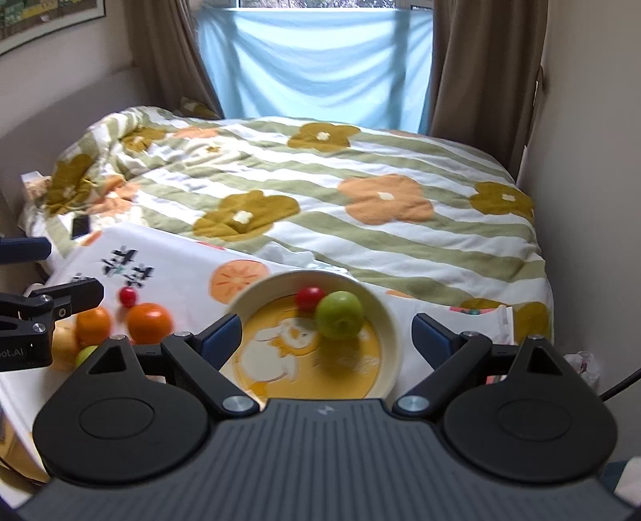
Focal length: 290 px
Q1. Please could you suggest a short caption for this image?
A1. Robot gripper near fruit in a bedroom

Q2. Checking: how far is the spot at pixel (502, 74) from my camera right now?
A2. Somewhere near 97.7 cm.

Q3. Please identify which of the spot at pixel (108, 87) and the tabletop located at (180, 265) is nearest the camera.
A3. The tabletop located at (180, 265) is the nearer one.

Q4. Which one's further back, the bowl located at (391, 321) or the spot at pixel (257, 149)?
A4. The spot at pixel (257, 149), it's more distant.

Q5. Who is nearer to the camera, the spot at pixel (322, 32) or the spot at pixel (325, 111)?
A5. The spot at pixel (322, 32) is nearer.

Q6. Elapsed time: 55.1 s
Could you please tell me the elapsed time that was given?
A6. The elapsed time given is 55.1 s.

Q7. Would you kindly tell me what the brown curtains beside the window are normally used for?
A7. They are normally used to block light and give privacy.

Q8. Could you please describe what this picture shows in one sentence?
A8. A black robotic gripper faces a table with colourful fruit and a round dish on it, with a flower-patterned bed and a curtained window behind.

